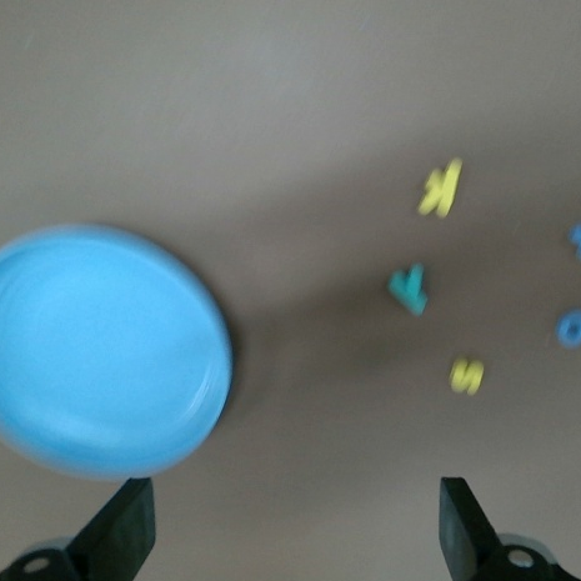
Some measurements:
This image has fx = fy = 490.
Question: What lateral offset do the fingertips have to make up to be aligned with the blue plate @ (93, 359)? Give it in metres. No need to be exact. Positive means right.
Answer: -0.17

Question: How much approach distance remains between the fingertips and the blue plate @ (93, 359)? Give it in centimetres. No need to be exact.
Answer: 21

